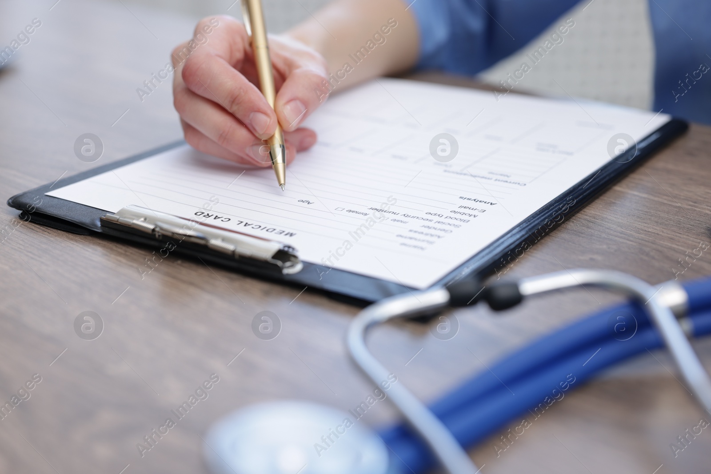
Longest side of the white paper form seen at 388,177 — how long?
Approximately 35.2 centimeters
Work out how far the clipboard metal clip seen at 206,237 is from the white paper form seen at 388,177.
Approximately 12.4 centimeters
I need to know which is nearer the camera, the white paper form seen at 388,177 or the clipboard metal clip seen at 206,237.
The clipboard metal clip
